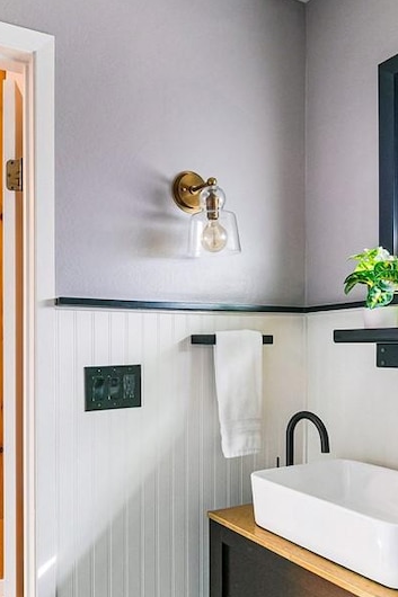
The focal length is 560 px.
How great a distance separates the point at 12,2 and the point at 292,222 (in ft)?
3.53

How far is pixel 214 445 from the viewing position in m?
1.76

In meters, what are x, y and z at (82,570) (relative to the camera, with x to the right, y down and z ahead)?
(-0.33, 0.77, 1.47)

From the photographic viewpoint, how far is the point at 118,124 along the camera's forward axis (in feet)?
5.60

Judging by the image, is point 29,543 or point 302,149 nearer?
point 29,543

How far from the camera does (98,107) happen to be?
1675 mm

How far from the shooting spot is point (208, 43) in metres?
1.93

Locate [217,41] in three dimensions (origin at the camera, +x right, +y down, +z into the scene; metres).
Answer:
(0.05, -0.80, 1.95)

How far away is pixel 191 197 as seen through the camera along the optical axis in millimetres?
1777

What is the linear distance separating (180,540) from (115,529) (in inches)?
9.3

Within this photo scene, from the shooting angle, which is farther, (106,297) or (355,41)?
(355,41)

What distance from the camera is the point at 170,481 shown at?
1664 mm

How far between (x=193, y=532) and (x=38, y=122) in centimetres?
128

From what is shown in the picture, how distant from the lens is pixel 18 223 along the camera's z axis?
1591 mm

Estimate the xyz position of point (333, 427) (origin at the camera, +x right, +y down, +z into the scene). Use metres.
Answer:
(0.45, 0.44, 1.89)

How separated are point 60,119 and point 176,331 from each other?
2.20 ft

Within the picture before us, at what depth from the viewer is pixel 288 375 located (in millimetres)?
1965

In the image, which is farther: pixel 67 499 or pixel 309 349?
pixel 309 349

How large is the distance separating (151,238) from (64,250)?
28 cm

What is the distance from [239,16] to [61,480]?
1.58 metres

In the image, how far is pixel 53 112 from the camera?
1.59 metres
